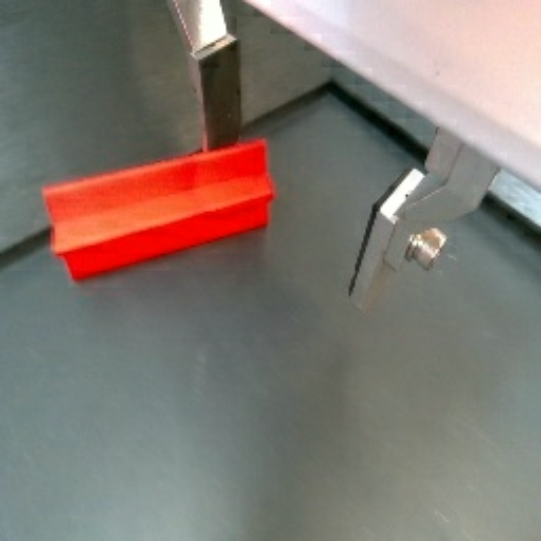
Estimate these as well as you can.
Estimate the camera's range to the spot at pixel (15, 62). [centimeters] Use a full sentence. The spot at pixel (15, 62) appears at a camera distance of 15.4 cm.
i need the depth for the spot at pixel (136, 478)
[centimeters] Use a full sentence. The spot at pixel (136, 478) sits 11.7 cm from the camera.
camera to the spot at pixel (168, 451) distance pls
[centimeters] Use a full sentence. The range from the camera to the spot at pixel (168, 451) is 12.2 cm.
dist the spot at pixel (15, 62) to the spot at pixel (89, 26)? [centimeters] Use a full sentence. The distance separating the spot at pixel (15, 62) and the spot at pixel (89, 26) is roughly 3.7 cm.
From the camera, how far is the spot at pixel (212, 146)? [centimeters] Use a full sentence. From the lens, the spot at pixel (212, 146) is about 16.2 cm away.
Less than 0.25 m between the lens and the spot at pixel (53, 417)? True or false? True.
